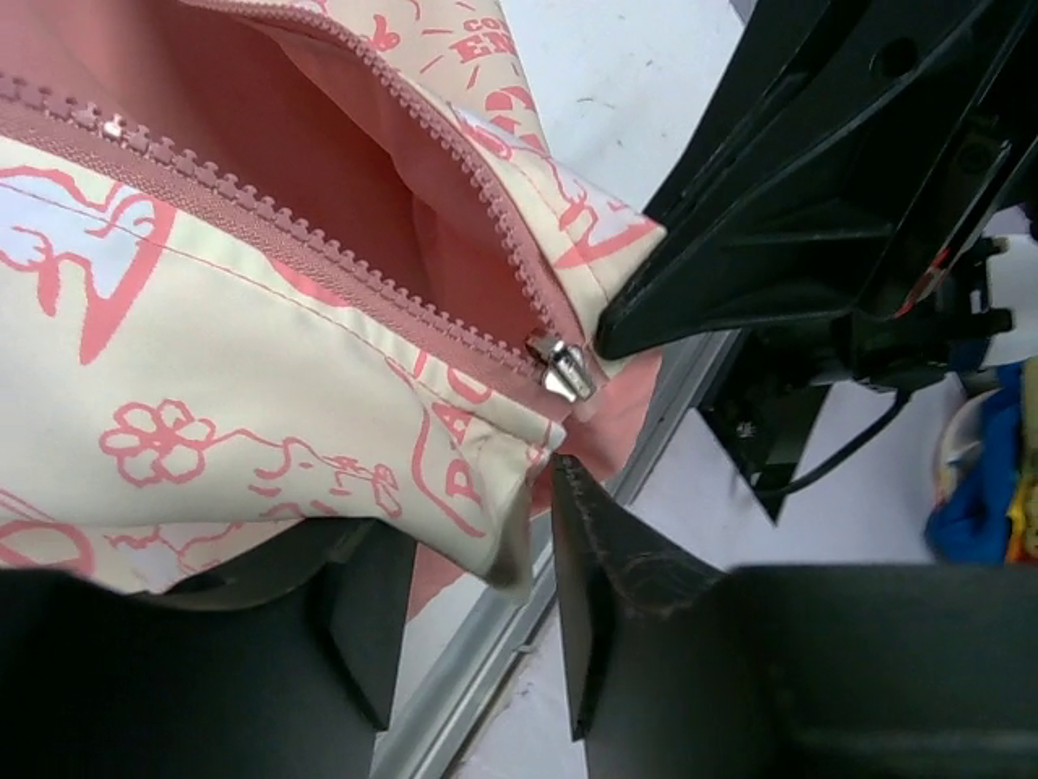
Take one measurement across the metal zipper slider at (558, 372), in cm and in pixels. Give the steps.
Real size ≈ 1.2 cm
Edges: (550, 390), (573, 344)
Apparent size = √((573 − 550)² + (390 − 344)²) = 51 px
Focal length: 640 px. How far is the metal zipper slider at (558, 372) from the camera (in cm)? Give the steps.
Depth = focal length × real size / apparent size = 640 × 1.2 / 51 = 15.1 cm
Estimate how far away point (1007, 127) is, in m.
0.142
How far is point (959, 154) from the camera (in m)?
0.144
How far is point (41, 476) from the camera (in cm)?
9.6
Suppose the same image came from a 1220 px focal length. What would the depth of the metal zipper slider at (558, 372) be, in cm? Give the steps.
Depth = focal length × real size / apparent size = 1220 × 1.2 / 51 = 28.7 cm
